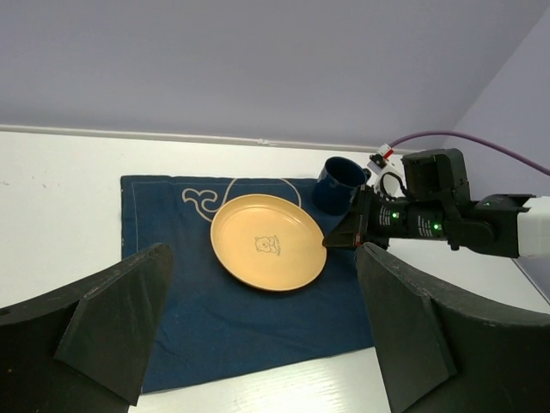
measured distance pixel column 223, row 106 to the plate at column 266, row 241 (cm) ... 31.7
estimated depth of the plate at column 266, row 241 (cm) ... 57.9
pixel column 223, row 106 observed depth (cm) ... 71.0
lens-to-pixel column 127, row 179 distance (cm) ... 59.0
